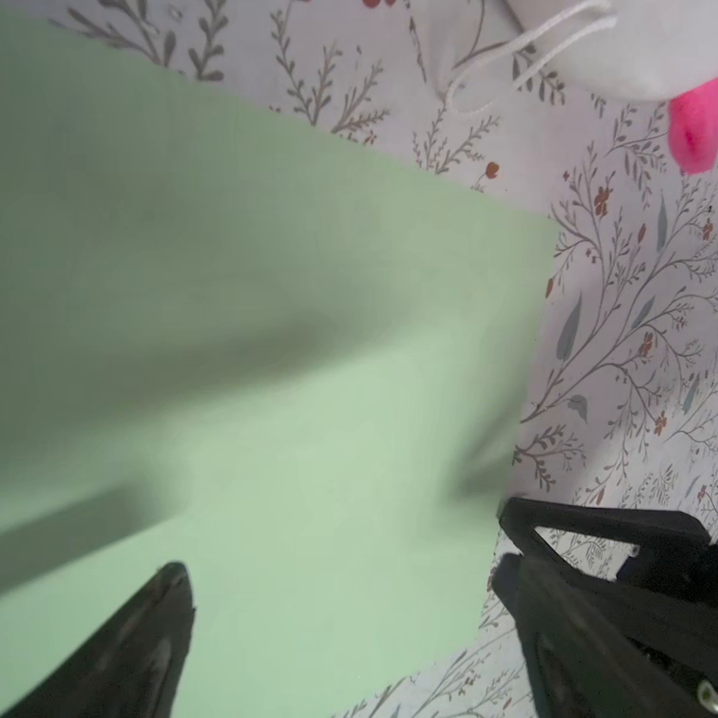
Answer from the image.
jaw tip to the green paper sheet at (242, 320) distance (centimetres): 6.9
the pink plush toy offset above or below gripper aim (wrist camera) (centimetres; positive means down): -9.6
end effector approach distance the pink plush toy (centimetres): 8.0
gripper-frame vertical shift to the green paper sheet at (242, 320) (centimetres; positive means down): -4.7
